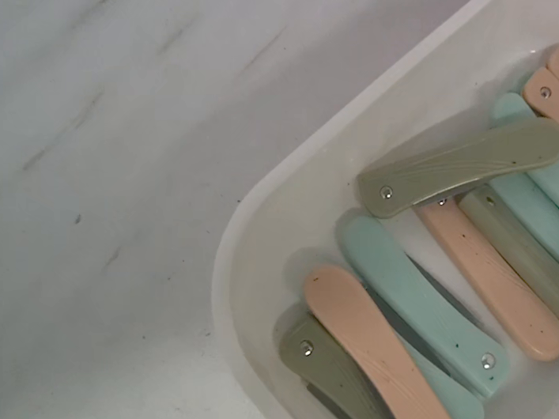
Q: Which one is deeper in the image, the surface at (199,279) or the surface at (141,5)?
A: the surface at (141,5)
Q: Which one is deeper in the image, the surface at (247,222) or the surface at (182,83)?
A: the surface at (182,83)
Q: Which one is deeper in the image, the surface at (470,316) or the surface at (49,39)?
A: the surface at (49,39)
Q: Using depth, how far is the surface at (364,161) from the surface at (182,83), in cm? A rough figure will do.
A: 9cm
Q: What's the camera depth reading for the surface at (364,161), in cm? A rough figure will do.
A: 25cm
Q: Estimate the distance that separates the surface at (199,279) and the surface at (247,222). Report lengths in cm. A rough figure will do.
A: 7cm
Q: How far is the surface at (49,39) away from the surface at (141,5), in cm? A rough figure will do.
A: 4cm
